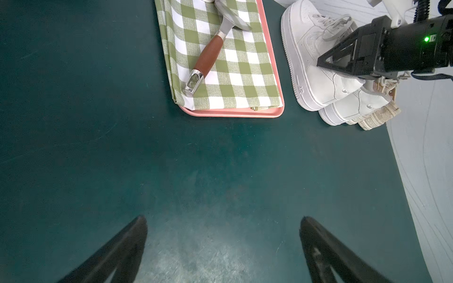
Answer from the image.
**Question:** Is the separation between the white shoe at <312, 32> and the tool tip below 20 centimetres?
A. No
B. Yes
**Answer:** A

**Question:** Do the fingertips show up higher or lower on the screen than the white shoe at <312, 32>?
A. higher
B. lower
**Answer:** B

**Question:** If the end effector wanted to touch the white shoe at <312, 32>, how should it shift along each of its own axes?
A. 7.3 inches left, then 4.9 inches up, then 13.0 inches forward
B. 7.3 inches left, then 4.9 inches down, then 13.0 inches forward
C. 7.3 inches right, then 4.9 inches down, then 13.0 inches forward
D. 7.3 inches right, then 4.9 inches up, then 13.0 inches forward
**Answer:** D

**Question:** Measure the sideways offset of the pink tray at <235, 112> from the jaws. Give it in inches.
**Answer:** 0.7 inches right

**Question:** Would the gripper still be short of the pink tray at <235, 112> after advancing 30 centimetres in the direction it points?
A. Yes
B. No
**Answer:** B

